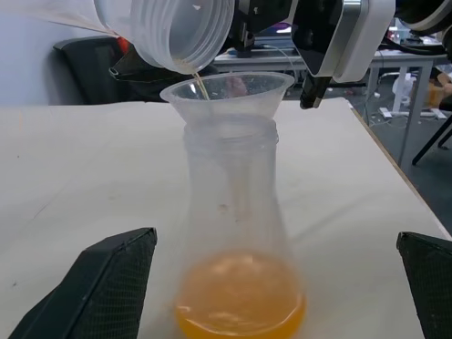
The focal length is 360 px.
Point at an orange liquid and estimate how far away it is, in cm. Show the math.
Location: (247, 314)
Endpoints: (176, 303), (304, 303)
Apparent span = 304 - 176 = 128 px
True span ≈ 8.0 cm
Depth = focal length · true span / apparent span = 360 · 8.0 / 128 = 22.5 cm
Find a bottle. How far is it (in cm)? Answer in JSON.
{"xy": [194, 31], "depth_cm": 16.7}
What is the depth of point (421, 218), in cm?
32.4
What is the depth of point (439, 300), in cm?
8.1
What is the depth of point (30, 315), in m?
0.06
